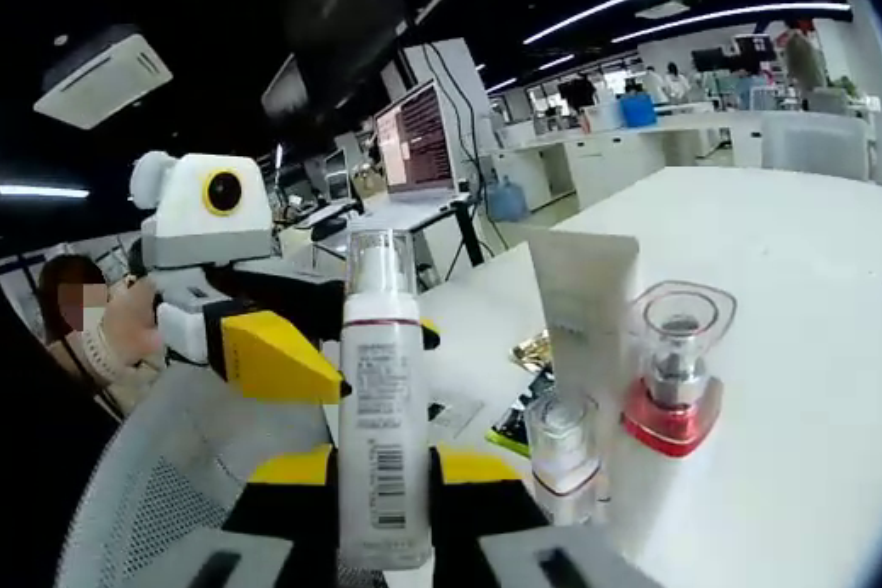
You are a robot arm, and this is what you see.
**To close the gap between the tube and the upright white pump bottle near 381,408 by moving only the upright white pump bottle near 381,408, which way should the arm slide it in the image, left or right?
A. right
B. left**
A

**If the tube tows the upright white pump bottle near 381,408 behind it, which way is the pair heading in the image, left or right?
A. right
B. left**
A

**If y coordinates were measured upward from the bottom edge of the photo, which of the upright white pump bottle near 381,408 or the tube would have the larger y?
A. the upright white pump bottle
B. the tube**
B

